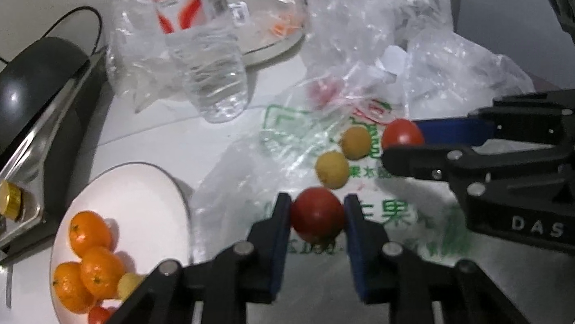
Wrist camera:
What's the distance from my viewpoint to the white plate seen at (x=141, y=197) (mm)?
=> Approximately 175 mm.
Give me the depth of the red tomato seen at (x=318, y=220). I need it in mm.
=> Roughly 104 mm from the viewpoint.
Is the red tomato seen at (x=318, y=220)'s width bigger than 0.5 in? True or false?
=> True
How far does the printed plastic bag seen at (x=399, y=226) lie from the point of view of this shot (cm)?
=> Roughly 16 cm from the viewpoint.
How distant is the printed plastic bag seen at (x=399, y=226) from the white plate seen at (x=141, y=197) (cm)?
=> 21 cm
